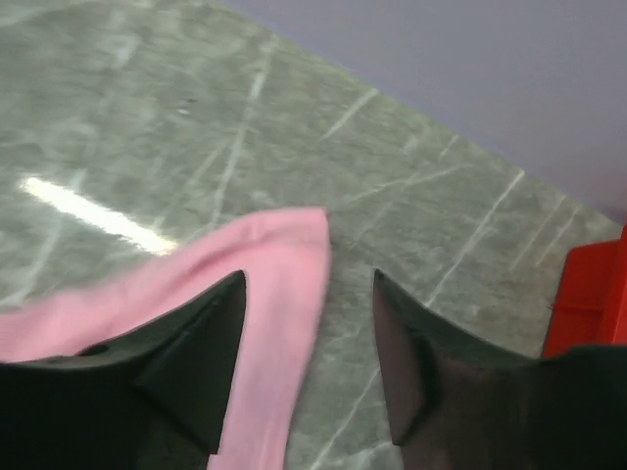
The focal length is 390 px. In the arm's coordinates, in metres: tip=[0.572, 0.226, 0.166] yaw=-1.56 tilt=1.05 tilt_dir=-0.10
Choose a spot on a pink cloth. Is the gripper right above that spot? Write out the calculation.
Pink cloth: at (281, 250)
Spot straight below the gripper: (280, 289)
Offset right in the picture ≈ 0.000 m
Offset up in the picture ≈ 0.028 m
Picture right, in the arm's axes = (cos(yaw), sin(yaw)) = (cos(-1.56), sin(-1.56)) = (0.011, -1.000)
Picture up, in the arm's axes = (-sin(yaw), cos(yaw)) = (1.000, 0.011)
Move = offset right × picture right + offset up × picture up = 0.000 × (0.011, -1.000) + 0.028 × (1.000, 0.011) = (0.028, 0.000) m
Target = tip + move = (0.572, 0.226) + (0.028, 0.000) = (0.600, 0.226) m
Distance to move = √(0.028² + 0.000²) = 0.028 m
Lined up (within 0.02 m)? 0.028 ≥ 0.02, so no
